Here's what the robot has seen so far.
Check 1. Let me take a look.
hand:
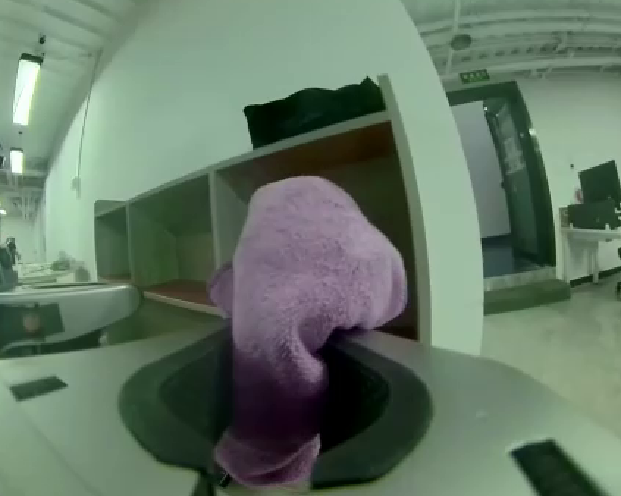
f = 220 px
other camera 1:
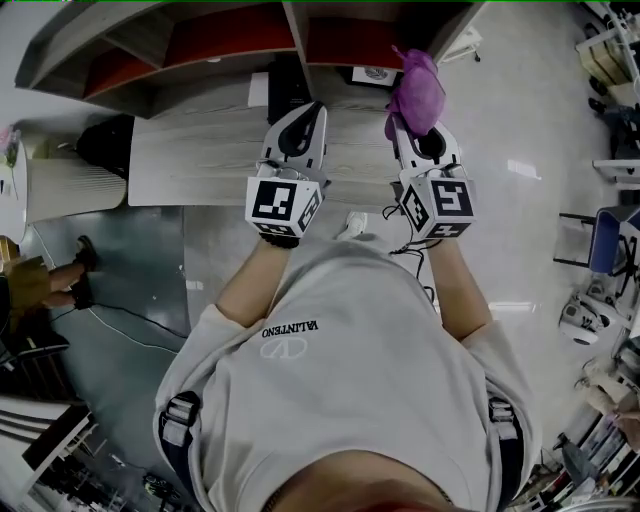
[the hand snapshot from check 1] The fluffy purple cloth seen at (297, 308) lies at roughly 0.084m from the camera.
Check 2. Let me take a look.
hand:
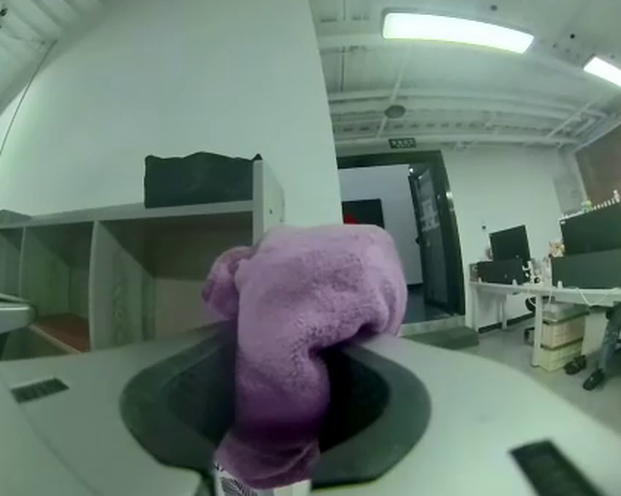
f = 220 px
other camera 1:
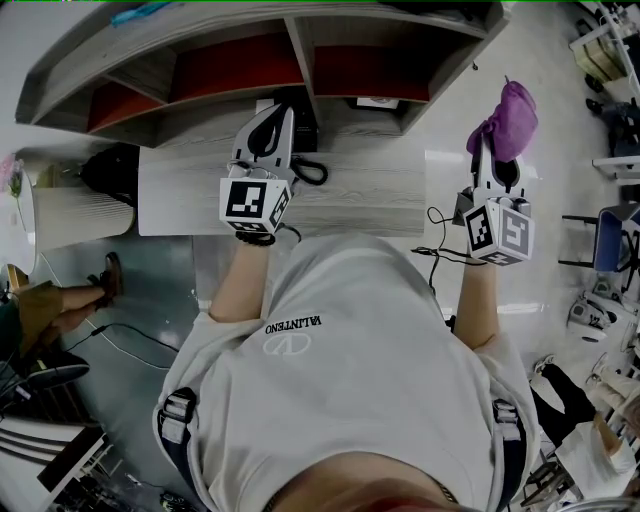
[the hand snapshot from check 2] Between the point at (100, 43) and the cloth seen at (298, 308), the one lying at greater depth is the point at (100, 43).
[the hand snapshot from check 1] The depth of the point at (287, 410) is 0.091m.
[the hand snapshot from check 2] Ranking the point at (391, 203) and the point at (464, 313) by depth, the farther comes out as the point at (391, 203).
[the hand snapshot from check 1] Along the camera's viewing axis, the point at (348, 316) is 0.089m out.
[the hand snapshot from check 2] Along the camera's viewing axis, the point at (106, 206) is 0.378m out.
